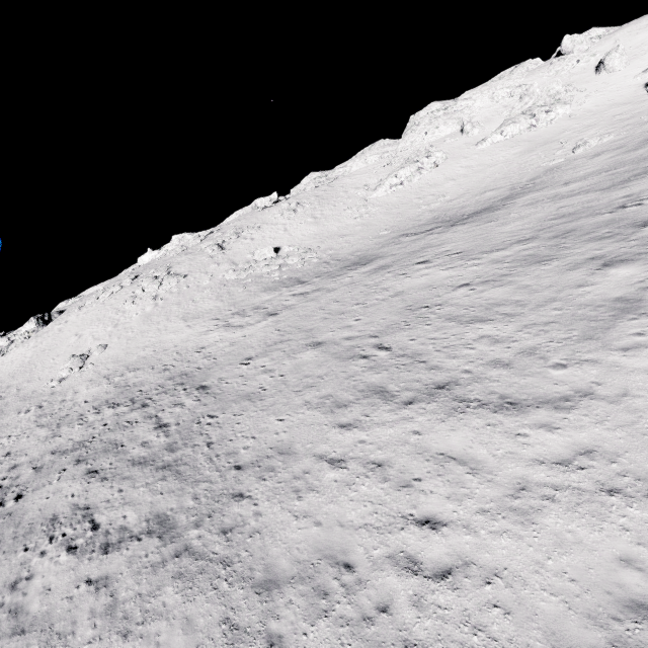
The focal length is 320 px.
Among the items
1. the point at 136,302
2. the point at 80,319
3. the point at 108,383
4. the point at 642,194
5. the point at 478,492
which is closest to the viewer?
the point at 478,492

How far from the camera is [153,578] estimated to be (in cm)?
862

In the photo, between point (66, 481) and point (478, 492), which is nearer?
point (478, 492)

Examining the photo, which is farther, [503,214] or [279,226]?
[279,226]

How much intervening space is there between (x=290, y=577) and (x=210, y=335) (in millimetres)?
20312

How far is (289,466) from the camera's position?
419 inches

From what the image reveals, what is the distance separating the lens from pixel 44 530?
11586 mm

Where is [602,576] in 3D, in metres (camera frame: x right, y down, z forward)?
(5.12, 4.64, 5.95)

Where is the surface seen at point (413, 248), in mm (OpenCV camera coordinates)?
(7333, -6173, 26516)

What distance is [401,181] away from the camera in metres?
44.3

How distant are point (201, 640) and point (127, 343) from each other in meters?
28.8

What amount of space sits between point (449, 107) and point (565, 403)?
213 ft

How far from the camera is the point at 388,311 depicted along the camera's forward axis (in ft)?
58.4

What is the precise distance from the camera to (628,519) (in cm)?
654

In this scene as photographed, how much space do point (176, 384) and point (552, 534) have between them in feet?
60.6

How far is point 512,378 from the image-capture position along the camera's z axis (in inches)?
424

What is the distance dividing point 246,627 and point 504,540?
5.87 meters

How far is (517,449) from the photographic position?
859cm

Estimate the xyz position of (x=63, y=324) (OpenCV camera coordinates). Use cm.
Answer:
(-3317, 6, 4122)

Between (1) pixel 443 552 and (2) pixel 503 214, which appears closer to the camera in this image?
(1) pixel 443 552

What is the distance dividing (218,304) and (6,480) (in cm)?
1900

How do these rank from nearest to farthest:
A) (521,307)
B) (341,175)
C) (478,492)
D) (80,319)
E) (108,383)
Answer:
(478,492) → (521,307) → (108,383) → (80,319) → (341,175)

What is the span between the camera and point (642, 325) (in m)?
10.5
